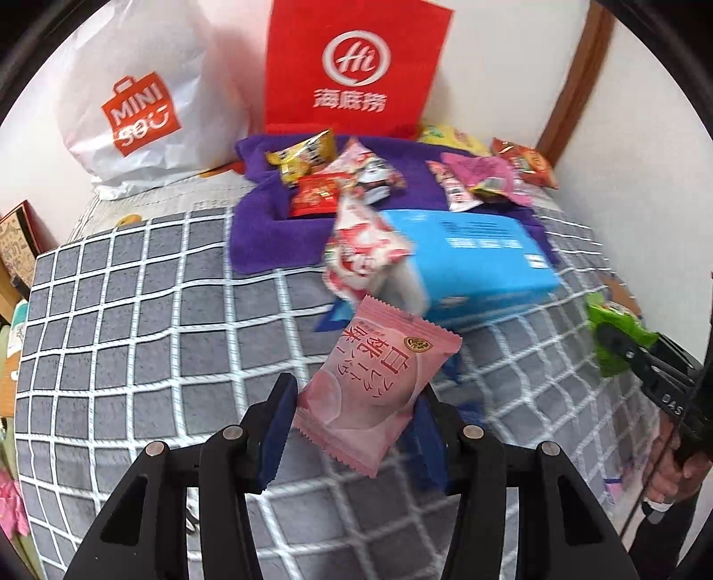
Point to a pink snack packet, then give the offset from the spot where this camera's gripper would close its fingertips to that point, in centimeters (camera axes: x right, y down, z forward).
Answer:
(374, 393), offset (0.9, -0.3, -3.0)

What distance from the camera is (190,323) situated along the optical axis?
0.174m

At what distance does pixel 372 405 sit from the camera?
3.89 inches

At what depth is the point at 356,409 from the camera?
99mm

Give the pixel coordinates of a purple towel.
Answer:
(259,223)

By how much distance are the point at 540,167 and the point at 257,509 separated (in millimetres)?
763

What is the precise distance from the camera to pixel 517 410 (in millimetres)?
177

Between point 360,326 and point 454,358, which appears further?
point 454,358

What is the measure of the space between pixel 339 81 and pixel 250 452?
1.274 feet

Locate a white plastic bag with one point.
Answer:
(134, 98)

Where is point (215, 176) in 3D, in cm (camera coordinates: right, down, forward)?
(-17.3, -17.0, 28.9)

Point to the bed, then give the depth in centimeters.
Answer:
(134, 335), 16.0 centimeters

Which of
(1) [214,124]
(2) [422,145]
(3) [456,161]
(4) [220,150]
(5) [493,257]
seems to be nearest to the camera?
(5) [493,257]

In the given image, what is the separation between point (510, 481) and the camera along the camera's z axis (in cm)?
5.9

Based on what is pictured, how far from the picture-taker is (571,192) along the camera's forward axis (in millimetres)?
499

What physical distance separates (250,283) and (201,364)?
0.074 metres

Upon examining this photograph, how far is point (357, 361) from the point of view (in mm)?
108

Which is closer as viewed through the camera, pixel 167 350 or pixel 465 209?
pixel 167 350

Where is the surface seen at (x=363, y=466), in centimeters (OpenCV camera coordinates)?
(0.5, 6.2, 9.6)

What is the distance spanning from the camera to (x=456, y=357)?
19.9cm

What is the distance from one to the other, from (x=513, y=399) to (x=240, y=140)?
1.314 feet
